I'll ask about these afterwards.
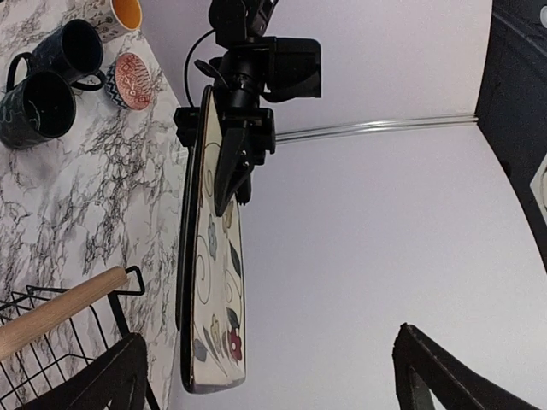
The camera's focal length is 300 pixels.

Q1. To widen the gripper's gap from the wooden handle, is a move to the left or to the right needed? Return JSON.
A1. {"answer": "right"}

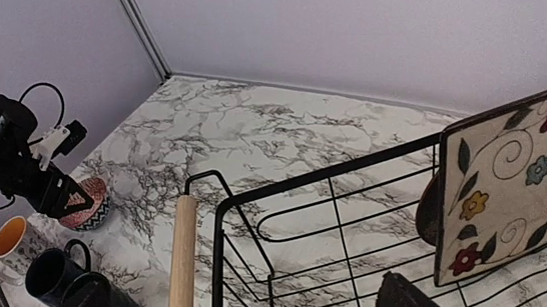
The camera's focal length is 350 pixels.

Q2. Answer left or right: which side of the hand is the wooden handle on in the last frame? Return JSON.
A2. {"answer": "left"}

